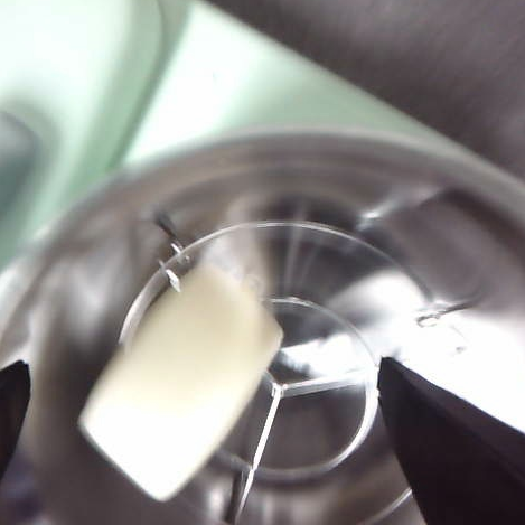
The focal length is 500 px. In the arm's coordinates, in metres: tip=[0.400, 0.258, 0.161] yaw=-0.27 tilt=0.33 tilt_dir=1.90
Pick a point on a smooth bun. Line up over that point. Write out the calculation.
Smooth bun: at (185, 381)
Going straight down, the gripper lands at: (214, 362)
Gap right in the picture ≈ -0.008 m
Gap up in the picture ≈ -0.005 m
Picture right, in the arm's axes = (cos(yaw), sin(yaw)) = (cos(-0.27), sin(-0.27)) = (0.964, -0.267)
Picture up, in the arm's axes = (-sin(yaw), cos(yaw)) = (0.267, 0.964)
Move = gap right * picture right + gap up * picture up = -0.008 * (0.964, -0.267) + (-0.005) * (0.267, 0.964) = (-0.009, -0.003) m
Goal = tip + move = (0.400, 0.258) + (-0.009, -0.003) = (0.391, 0.255) m
Distance to move = sqrt((-0.009)^2 + (-0.003)^2) = 0.009 m
Lined up already (within 0.02 m)? 0.009 < 0.02, so yes
